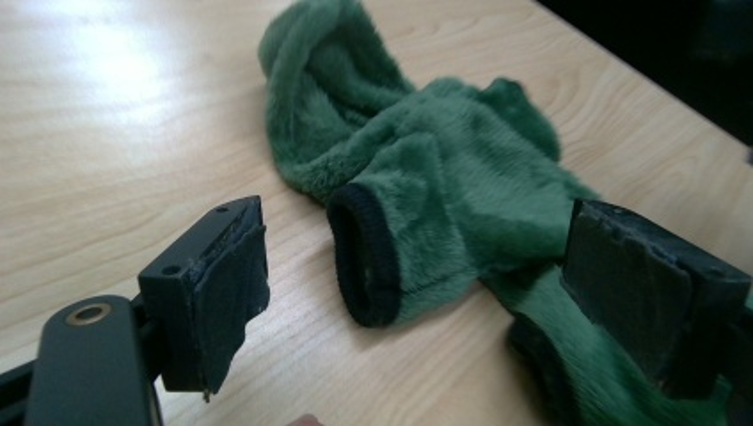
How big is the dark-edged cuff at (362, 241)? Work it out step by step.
Real size: about 5.4 cm
Edge pixels: (353, 183), (377, 325)
Size in the image = sqrt((377 - 353)^2 + (325 - 183)^2) = 144 px
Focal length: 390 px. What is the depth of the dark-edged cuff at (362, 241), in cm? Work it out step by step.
Depth = focal length * real size / size in the image = 390 * 5.4 / 144 = 14.6 cm
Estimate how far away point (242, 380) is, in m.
0.126
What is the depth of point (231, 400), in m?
0.121
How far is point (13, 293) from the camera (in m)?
0.121
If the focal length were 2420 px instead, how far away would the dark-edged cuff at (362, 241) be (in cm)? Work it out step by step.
Depth = focal length * real size / size in the image = 2420 * 5.4 / 144 = 90.8 cm
